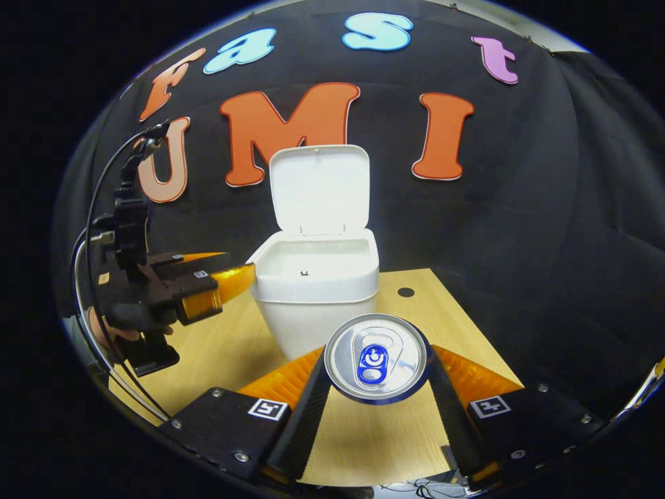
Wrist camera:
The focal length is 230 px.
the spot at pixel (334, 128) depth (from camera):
0.448 metres.
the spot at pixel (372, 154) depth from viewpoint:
0.494 metres.
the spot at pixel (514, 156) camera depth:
0.412 metres.
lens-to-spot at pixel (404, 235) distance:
0.637 metres.
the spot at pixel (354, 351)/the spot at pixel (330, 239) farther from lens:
The spot at pixel (330, 239).
